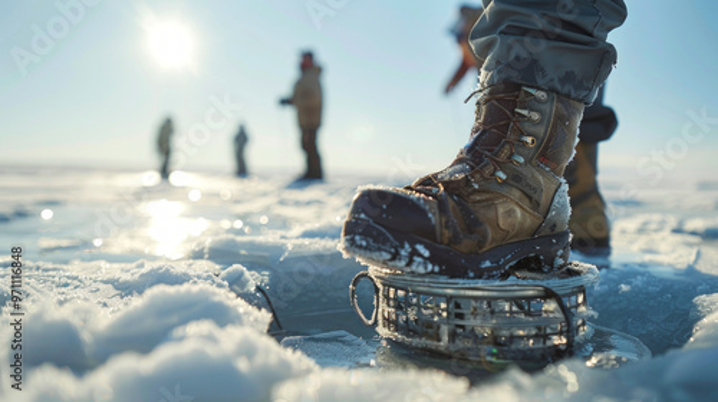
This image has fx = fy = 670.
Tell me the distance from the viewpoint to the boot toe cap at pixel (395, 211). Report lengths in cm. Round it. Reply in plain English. Measured from the camera, the boot toe cap at pixel (395, 211) is 83 centimetres away.
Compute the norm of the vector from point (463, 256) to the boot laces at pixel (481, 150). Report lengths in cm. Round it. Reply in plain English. A string stretched from point (463, 256) to the boot laces at pixel (481, 150) would measure 16 centimetres.
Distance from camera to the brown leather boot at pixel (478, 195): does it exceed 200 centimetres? No
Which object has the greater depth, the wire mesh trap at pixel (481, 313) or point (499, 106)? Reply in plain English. Between the wire mesh trap at pixel (481, 313) and point (499, 106), the greater distance from the camera belongs to point (499, 106).
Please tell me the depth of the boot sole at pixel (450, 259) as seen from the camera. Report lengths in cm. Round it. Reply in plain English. The camera depth at the boot sole at pixel (450, 259) is 83 centimetres.
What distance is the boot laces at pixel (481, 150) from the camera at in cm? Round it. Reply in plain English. The estimated depth of the boot laces at pixel (481, 150) from the camera is 92 centimetres.
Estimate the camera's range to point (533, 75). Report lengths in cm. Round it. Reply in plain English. In camera coordinates, point (533, 75) has a depth of 91 centimetres.
